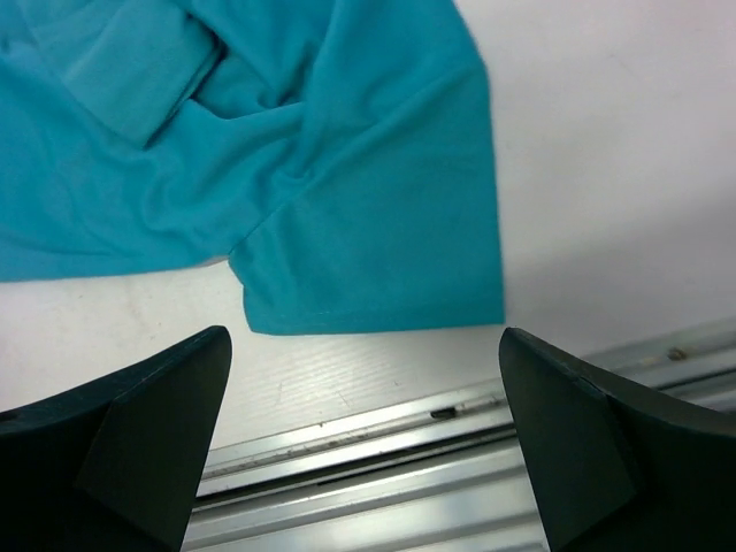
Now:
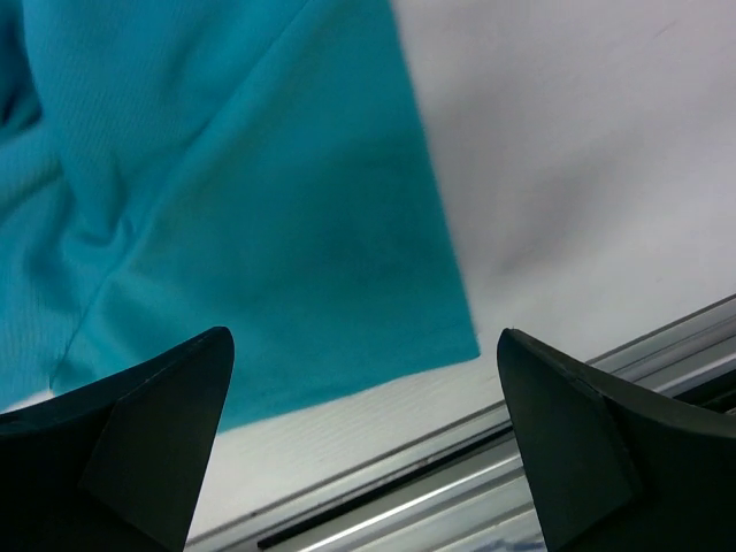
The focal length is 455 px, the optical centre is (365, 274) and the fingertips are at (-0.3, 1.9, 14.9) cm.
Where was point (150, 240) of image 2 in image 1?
[319, 181]
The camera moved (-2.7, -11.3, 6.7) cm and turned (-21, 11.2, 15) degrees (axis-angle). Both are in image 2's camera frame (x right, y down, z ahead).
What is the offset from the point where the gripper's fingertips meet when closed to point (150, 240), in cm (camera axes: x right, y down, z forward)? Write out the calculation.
Match in image 1: (319, 181)
Lens distortion: small
Without the rotation = (319, 181) rotated by (21, -11.2, -15) degrees = (158, 8)
Parallax in y = 8 - 240 = -232 px
Pixels from centre = 8 - 274 = -266 px
Depth = (focal length × move down - pixels from centre × move ahead) / parallax = (455 × (-11.3) - (-266) × 6.7) / (-232) = (-5141.5 - (-1782.2)) / (-232) = -3359.3 / (-232) = 14.5 cm
Right of the camera = (x - centre x) × depth / focal length = (150 - 365) × 14.5 / 455 = -6.9 cm
Down from the camera = (y - centre y) × depth / focal length = (240 - 274) × 14.5 / 455 = -1.1 cm
From the fingertips = (right, down, depth) - fingertips = (-6.9, -1.1, 14.5) - (-0.3, 1.9, 14.9) = (-6.6, -3.0, -0.4) cm
Is that point where the fingertips would close? no
